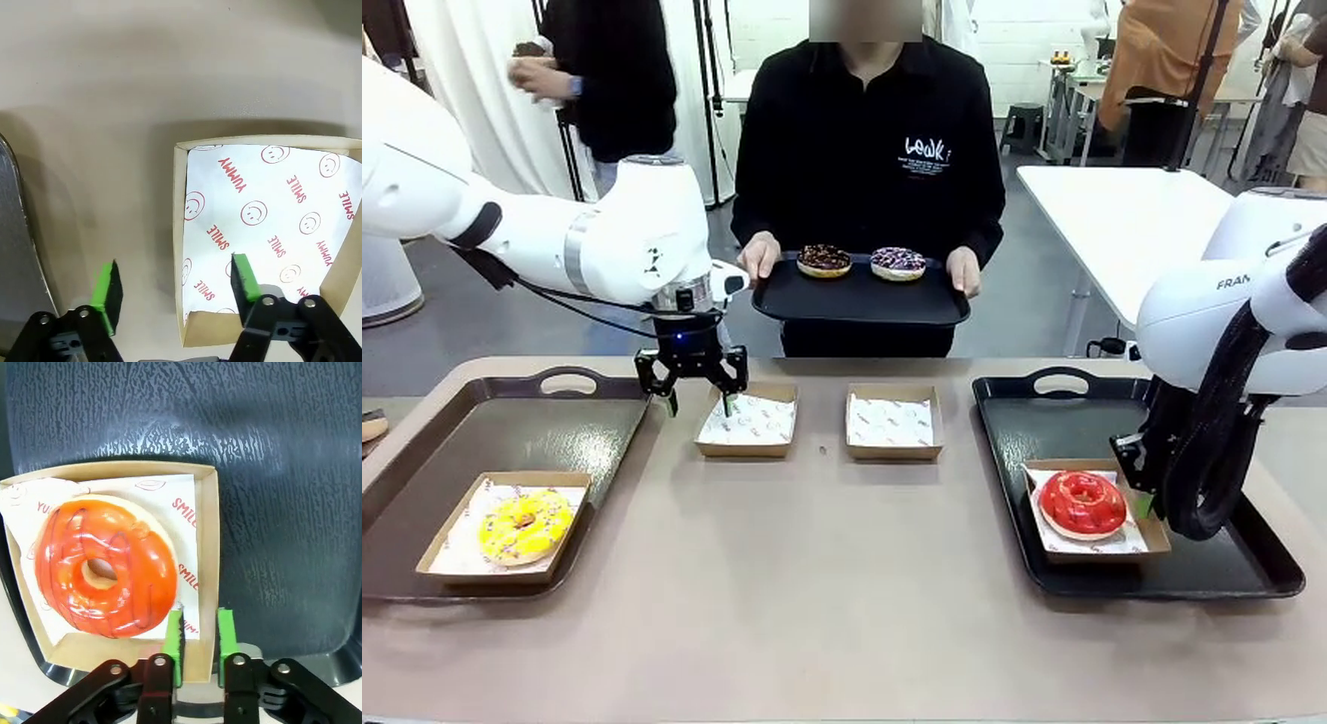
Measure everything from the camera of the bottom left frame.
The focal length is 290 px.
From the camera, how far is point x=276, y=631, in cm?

20.7

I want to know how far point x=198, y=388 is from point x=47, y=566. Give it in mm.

134

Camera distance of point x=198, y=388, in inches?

6.0

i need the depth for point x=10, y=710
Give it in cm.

51.4

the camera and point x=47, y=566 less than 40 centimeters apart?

Yes.

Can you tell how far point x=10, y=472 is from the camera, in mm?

180

